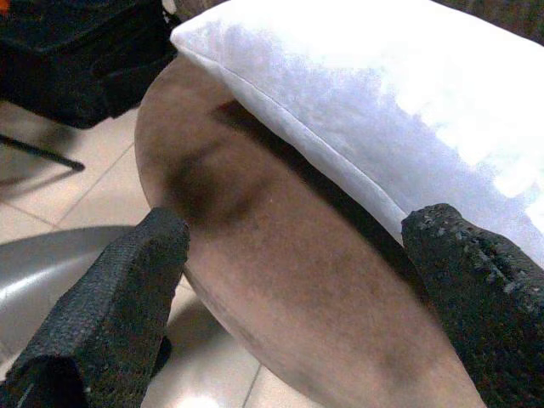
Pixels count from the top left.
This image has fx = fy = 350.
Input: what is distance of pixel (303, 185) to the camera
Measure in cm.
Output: about 37.1 centimeters
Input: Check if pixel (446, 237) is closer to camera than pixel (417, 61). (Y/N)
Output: Y
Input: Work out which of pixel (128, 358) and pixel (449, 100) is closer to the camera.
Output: pixel (128, 358)
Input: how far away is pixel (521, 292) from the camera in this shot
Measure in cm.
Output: about 6.1 centimeters
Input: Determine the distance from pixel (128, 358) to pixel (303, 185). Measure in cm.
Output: about 31.4 centimeters
